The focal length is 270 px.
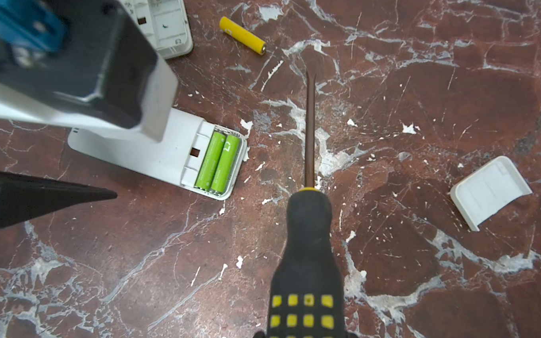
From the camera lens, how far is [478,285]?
19.2 centimetres

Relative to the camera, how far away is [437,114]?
8.74 inches

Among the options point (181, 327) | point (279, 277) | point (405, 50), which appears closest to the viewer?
point (279, 277)

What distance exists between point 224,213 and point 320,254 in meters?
0.148

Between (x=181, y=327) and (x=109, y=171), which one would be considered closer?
(x=181, y=327)

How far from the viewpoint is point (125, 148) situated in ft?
0.732

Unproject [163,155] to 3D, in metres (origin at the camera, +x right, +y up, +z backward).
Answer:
(-0.080, 0.008, -0.218)

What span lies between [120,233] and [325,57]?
0.721ft

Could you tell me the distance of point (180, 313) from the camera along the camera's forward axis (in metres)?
0.210

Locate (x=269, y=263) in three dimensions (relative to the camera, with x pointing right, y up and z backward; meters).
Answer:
(0.000, -0.071, -0.211)

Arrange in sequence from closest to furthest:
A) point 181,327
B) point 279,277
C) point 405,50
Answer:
point 279,277, point 181,327, point 405,50

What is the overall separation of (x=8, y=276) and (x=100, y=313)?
0.078 m

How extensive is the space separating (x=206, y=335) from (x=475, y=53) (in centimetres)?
31.9

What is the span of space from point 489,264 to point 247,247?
0.197 meters

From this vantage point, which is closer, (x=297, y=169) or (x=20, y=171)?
(x=297, y=169)

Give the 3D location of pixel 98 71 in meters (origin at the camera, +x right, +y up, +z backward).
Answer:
(-0.049, 0.026, -0.087)

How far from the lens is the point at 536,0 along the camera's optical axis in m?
0.234

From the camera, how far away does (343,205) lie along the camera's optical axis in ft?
0.703

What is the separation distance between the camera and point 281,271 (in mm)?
84

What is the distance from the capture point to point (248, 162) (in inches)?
9.03

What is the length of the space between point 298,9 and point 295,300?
9.70 inches

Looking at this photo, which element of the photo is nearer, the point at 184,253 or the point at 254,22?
the point at 184,253

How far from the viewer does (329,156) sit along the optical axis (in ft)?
0.733
